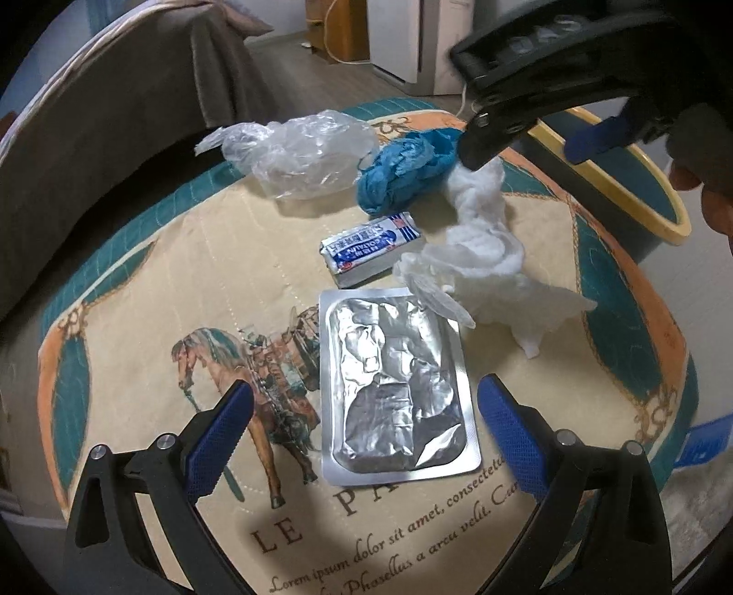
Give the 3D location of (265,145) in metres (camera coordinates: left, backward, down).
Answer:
(0.069, -0.160, -0.106)

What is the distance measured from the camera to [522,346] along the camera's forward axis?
12.8 cm

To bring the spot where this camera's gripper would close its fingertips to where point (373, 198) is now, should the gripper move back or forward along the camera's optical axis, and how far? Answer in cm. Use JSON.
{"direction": "forward", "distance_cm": 2.4}

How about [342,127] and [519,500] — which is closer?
[519,500]

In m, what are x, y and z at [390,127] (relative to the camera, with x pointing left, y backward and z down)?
(-0.020, -0.212, -0.153)

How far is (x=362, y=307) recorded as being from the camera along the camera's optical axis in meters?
0.14

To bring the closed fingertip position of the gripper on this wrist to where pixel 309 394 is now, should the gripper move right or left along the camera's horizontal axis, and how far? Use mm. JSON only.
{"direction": "left", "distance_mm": 27}

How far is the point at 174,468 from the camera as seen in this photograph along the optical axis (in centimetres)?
5.5

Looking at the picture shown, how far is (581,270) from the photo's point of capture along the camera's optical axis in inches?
5.57

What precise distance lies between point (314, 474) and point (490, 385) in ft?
0.28

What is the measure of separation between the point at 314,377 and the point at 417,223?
4.23 inches

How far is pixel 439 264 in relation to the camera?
9.5cm

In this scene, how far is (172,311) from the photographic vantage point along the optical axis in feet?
0.49

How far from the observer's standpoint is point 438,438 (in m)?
0.11

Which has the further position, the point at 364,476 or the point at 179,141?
the point at 179,141

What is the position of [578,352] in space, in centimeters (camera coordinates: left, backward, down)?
(-11.5, -12.1, 2.8)

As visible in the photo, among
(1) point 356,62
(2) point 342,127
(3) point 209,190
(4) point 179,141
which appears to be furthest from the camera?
(1) point 356,62

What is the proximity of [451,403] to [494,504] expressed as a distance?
0.06 m

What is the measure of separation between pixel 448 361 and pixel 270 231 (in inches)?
5.26

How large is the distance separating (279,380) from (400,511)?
3.35 inches

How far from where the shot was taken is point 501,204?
145mm

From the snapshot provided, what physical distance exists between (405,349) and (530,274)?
0.289 ft

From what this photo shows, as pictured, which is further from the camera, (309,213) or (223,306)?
(309,213)

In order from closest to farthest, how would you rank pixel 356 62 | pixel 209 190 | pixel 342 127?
1. pixel 342 127
2. pixel 209 190
3. pixel 356 62

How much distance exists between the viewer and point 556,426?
10.7 cm

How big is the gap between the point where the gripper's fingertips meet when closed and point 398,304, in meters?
0.04

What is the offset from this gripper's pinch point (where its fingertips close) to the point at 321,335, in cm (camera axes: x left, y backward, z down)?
(2.2, -0.6, -1.9)
